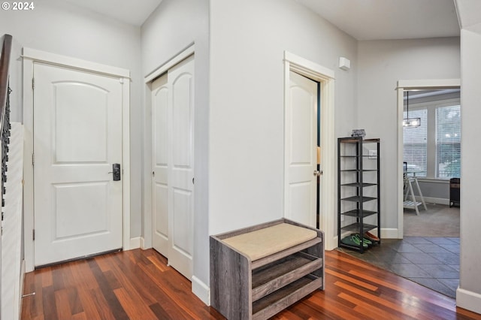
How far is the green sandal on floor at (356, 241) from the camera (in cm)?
310.2
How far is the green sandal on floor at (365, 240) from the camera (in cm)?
312.3
